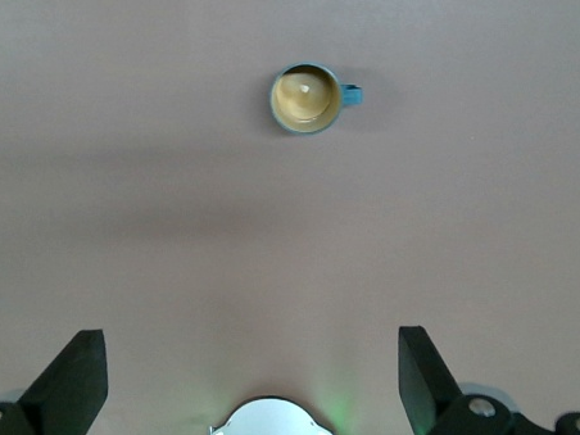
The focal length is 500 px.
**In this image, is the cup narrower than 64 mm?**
No

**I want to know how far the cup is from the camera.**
652 mm

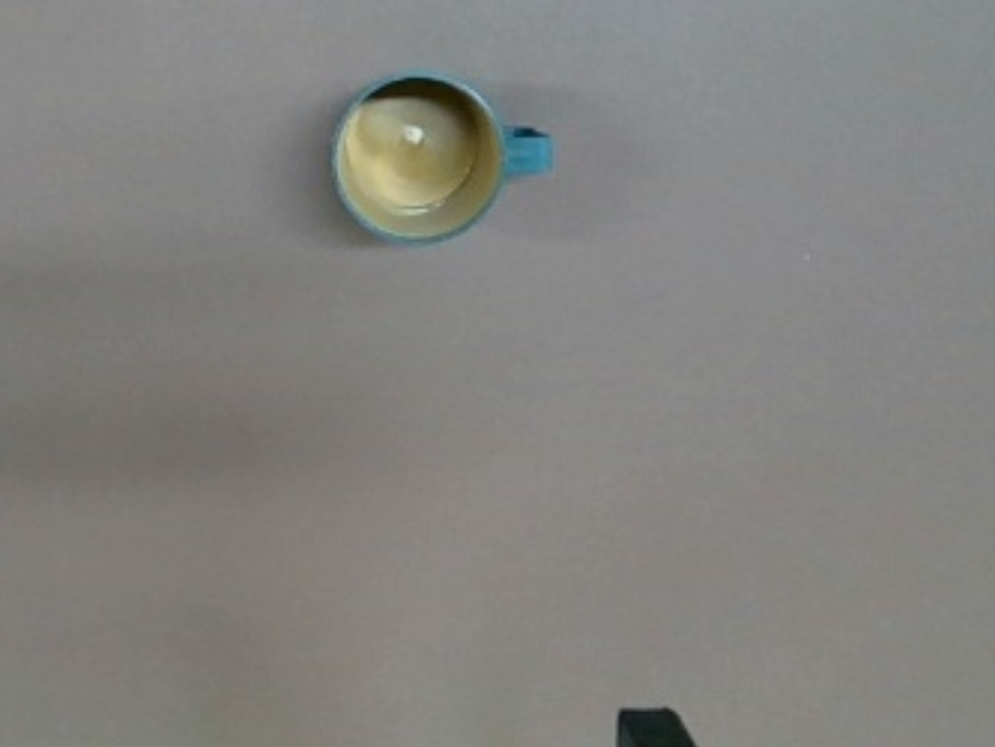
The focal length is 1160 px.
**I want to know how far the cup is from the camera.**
642 mm

